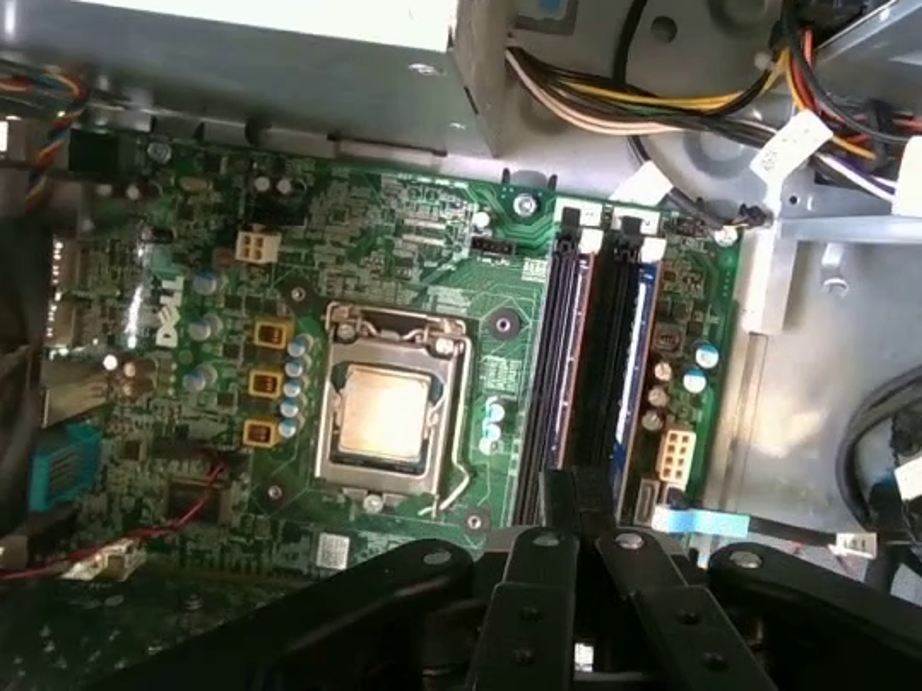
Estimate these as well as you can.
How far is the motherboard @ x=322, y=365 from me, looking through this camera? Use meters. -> Roughly 0.244 m.
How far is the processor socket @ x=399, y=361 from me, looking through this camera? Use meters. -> Roughly 0.243 m.
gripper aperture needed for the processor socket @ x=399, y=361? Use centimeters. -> Looks like 5.0 cm.
